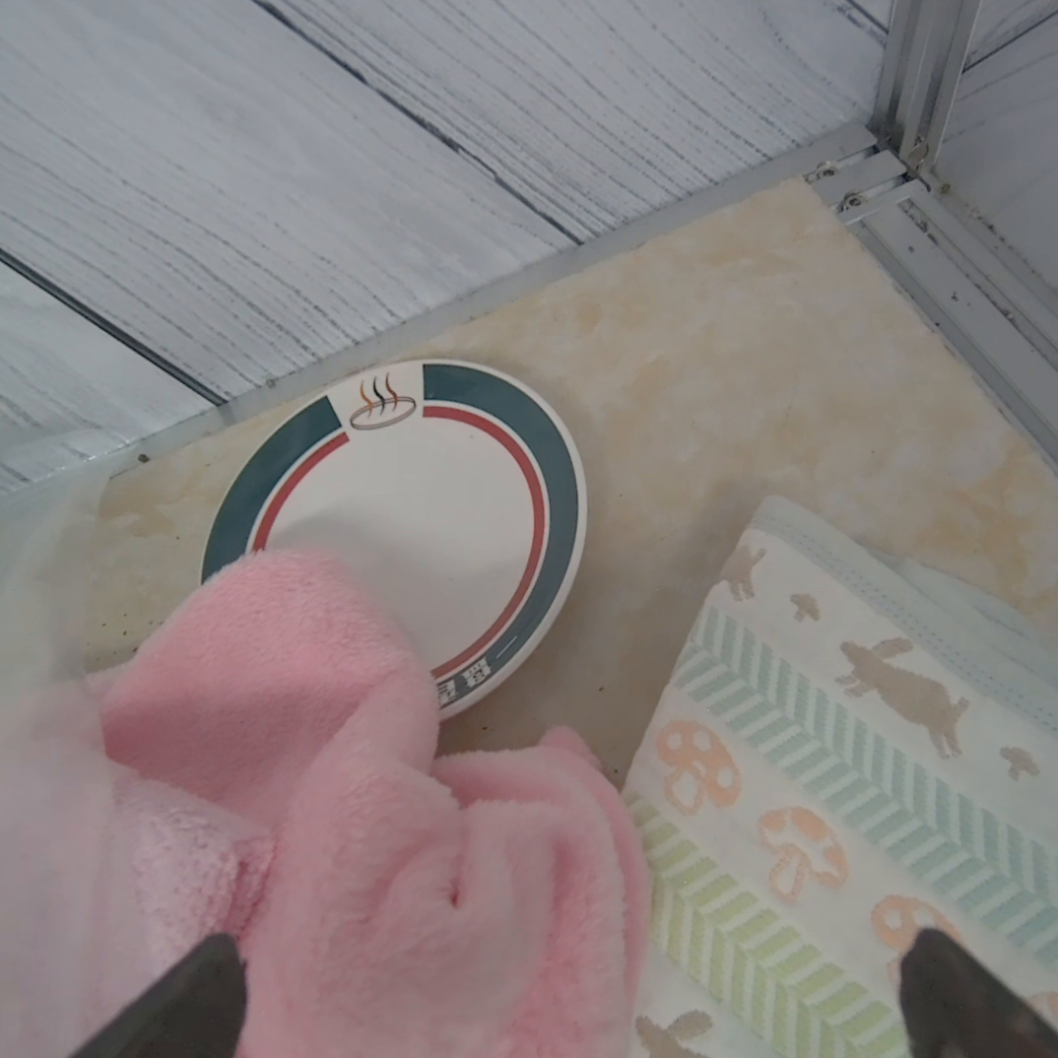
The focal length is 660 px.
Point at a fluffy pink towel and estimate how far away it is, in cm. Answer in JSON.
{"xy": [432, 909], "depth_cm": 15.6}
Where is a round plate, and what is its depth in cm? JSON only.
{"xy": [420, 474], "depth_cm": 30.6}
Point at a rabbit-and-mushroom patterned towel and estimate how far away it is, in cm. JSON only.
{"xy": [886, 778], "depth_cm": 20.4}
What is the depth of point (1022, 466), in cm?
27.0
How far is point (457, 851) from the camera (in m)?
0.166
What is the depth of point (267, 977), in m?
0.153
